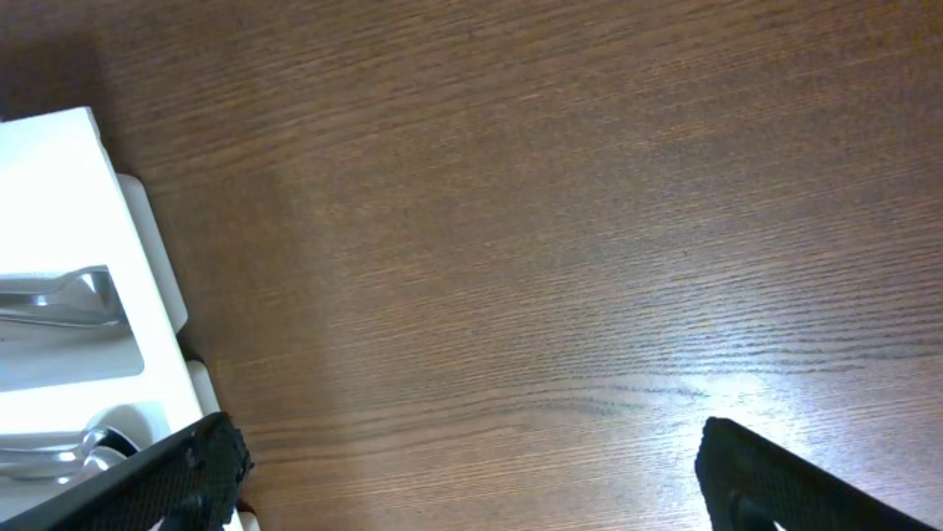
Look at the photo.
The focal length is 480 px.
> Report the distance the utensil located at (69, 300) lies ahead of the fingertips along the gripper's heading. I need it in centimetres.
Roughly 15.3 centimetres.
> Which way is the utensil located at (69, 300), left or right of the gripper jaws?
Left, as far as I can tell.
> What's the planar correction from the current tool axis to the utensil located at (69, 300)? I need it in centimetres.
Shift 21.8 centimetres left and 5.4 centimetres down.
